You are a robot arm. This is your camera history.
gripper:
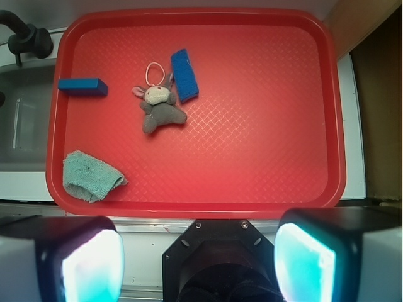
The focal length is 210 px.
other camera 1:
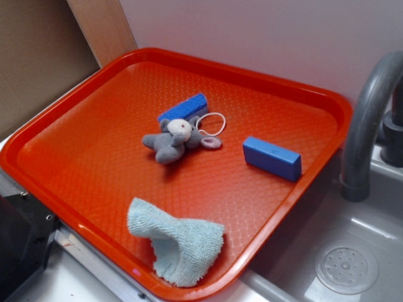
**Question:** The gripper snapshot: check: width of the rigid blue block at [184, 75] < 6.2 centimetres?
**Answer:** Yep

